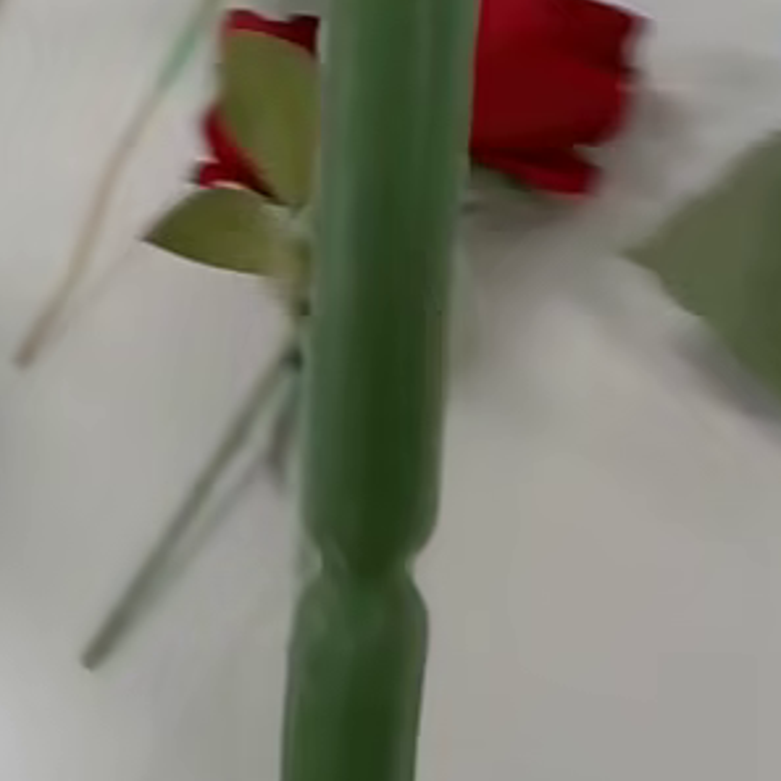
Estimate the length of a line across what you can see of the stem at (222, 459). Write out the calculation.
Real span ≈ 15.5 cm
Edges: (89, 668), (295, 347)
Span in the image = √((295 - 89)² + (668 - 347)²) = 381 px
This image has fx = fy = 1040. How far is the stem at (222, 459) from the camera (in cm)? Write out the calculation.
Depth = focal length × real span / span in the image = 1040 × 15.5 / 381 = 42.3 cm
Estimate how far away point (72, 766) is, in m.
0.405
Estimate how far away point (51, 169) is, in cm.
56.2
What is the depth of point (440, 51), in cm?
6.8
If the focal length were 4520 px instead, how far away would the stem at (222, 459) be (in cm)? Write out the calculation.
Depth = focal length × real span / span in the image = 4520 × 15.5 / 381 = 183.9 cm
